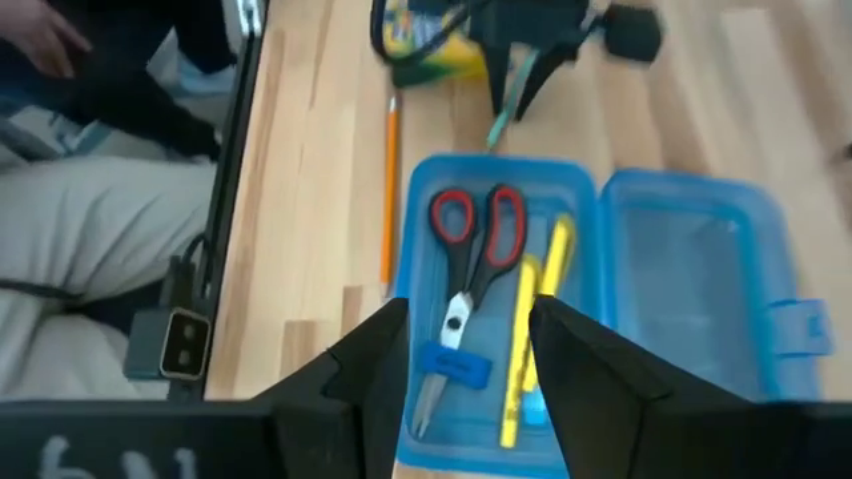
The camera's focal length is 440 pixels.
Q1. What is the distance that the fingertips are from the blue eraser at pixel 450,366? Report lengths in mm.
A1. 203

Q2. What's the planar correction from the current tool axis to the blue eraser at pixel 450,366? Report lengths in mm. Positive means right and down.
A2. 5, 129

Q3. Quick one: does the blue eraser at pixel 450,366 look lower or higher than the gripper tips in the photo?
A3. lower

